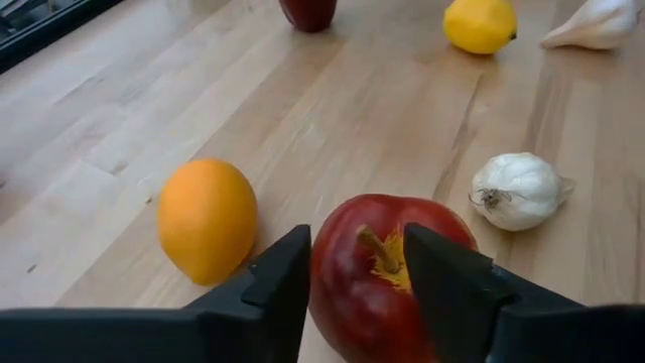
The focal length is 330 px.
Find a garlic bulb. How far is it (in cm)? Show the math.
Position in the image: (520, 191)
Opposite edges: (487, 163), (548, 217)
Span in the image = √((548 - 487)² + (217 - 163)²) = 81 px
Real span ≈ 4.4 cm
Distance = focal length · real span / span in the image = 330 · 4.4 / 81 = 17.9 cm
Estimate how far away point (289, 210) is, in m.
0.23
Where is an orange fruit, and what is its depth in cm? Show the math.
Position in the image: (207, 212)
Opposite edges: (169, 256), (246, 179)
Span in the image = √((246 - 169)² + (256 - 179)²) = 109 px
Real span ≈ 6.1 cm
Distance = focal length · real span / span in the image = 330 · 6.1 / 109 = 18.5 cm
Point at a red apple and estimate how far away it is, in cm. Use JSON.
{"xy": [364, 307], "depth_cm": 10.9}
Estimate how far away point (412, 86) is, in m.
0.30
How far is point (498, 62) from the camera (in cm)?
30.5
